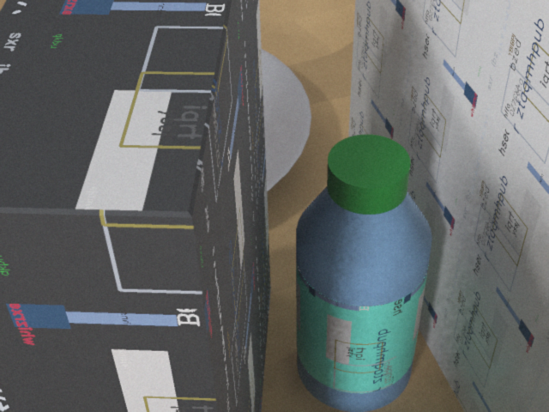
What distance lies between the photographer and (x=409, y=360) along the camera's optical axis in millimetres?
360

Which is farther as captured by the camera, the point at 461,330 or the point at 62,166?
the point at 461,330

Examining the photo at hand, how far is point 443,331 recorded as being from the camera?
1.209 feet

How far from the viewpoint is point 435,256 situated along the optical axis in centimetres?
35.7

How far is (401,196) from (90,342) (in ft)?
0.475

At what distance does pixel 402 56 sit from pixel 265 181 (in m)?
0.079

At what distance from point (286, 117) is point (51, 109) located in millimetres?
317

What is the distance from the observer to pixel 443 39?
30.2 cm

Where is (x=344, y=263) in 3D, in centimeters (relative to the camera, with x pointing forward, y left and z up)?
(30.7, -2.6, -2.1)

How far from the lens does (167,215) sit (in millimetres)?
160

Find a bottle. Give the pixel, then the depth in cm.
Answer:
(360, 277), 30.7 cm

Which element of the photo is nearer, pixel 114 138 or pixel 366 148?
pixel 114 138

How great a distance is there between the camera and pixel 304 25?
0.598 metres

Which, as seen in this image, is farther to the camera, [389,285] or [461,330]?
[461,330]

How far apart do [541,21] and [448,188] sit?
0.101 metres

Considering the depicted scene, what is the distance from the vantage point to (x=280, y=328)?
15.82 inches

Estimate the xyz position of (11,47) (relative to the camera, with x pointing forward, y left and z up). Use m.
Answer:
(0.202, 0.064, 0.039)

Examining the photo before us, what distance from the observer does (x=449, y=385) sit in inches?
14.81
